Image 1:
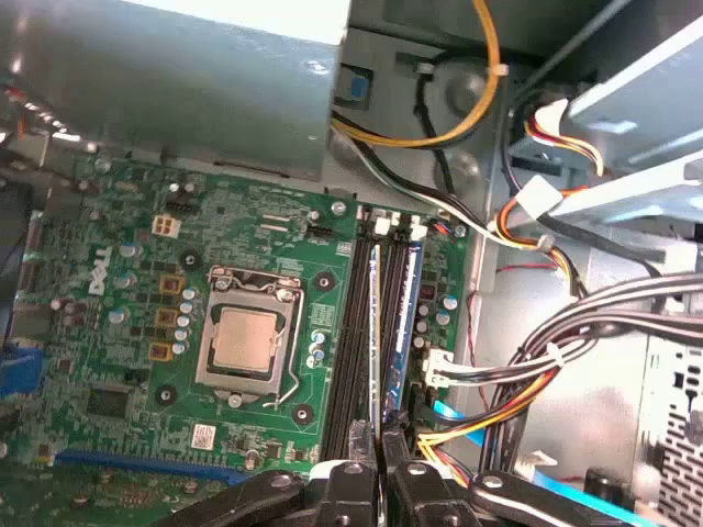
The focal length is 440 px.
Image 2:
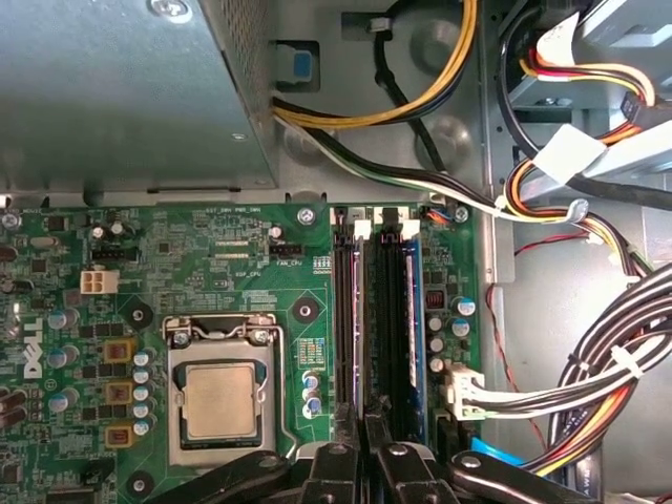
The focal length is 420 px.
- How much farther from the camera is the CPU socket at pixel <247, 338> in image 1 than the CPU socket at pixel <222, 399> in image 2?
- 60 millimeters
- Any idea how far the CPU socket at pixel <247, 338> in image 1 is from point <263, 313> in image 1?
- about 16 millimeters
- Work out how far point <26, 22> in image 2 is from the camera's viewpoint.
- about 68 millimeters
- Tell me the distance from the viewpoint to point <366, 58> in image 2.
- about 209 millimeters
